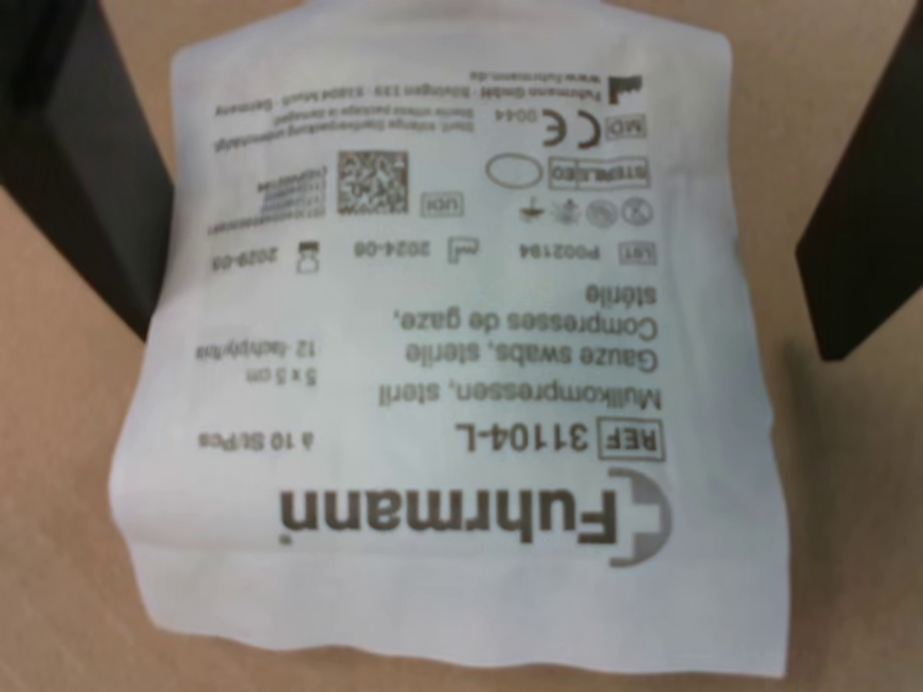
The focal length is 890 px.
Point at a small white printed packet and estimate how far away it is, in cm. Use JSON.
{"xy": [462, 374], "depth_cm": 9.5}
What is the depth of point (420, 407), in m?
0.094
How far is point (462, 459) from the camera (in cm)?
9.2
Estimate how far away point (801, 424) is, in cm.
12.7
